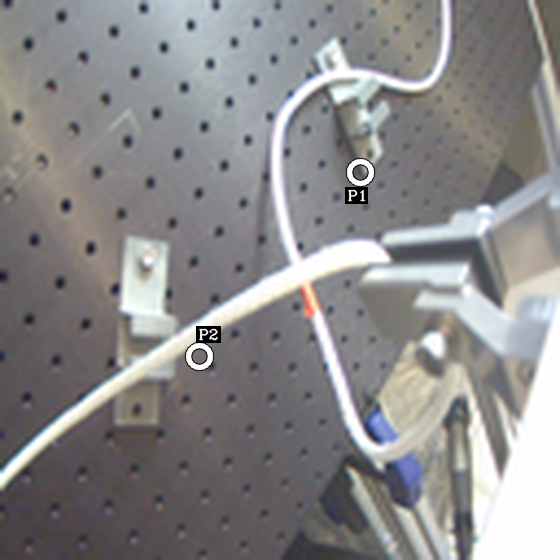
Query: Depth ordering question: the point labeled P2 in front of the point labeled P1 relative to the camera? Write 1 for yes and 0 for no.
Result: 1
